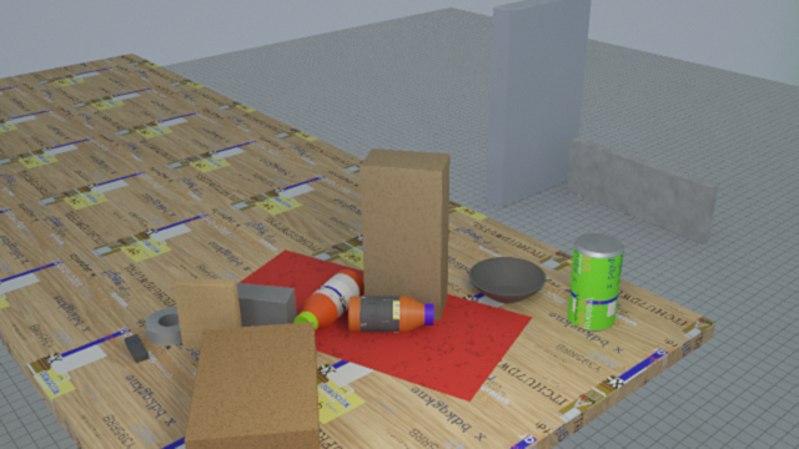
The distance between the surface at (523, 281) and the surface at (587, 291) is 14.4 cm.
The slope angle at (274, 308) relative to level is 89°.
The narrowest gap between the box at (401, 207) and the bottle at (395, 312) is 0.6 cm.
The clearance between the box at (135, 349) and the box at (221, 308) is 4.5 cm.
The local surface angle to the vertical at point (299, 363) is 90°.
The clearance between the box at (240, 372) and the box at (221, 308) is 2.7 cm.
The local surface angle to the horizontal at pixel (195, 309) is 90°.
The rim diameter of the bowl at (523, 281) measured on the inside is 10.5 cm.
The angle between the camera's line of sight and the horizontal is 27°.
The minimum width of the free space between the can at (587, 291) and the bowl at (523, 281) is 4.1 cm.
